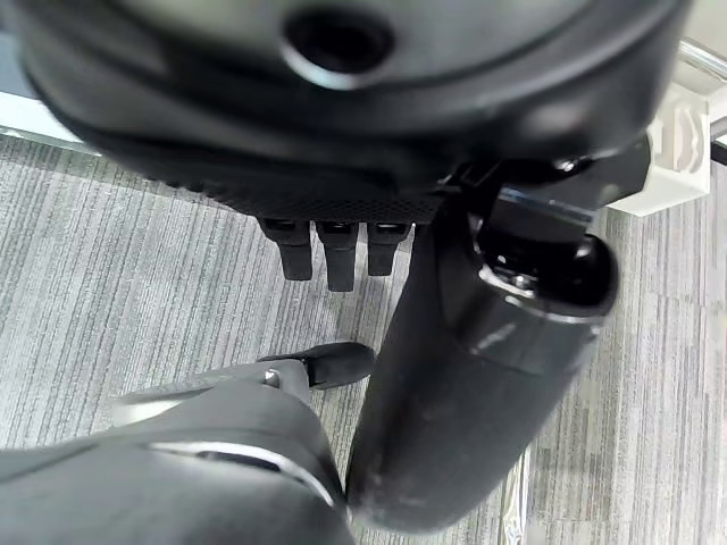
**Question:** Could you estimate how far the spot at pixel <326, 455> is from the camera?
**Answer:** Looks like 116 mm.

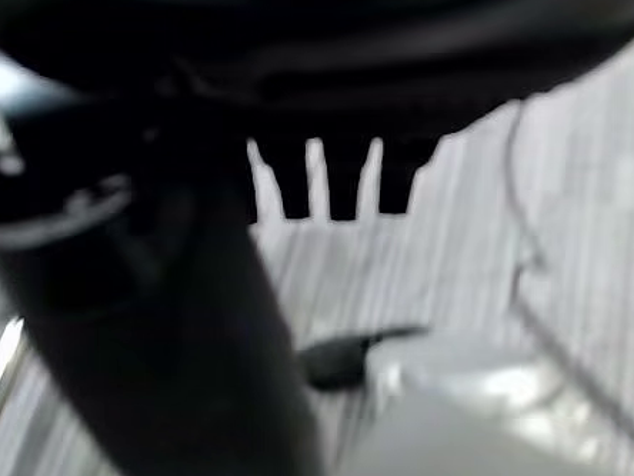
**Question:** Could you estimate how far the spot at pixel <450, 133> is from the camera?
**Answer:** Looks like 70 mm.

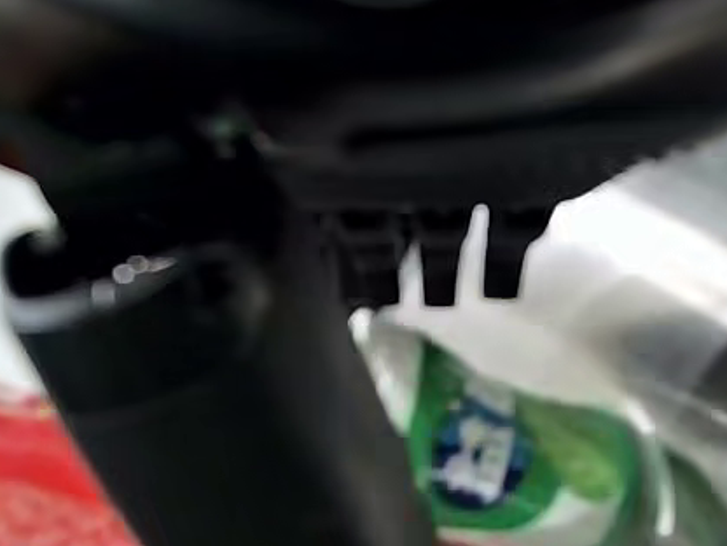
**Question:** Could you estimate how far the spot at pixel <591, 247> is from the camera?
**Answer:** Looks like 174 mm.

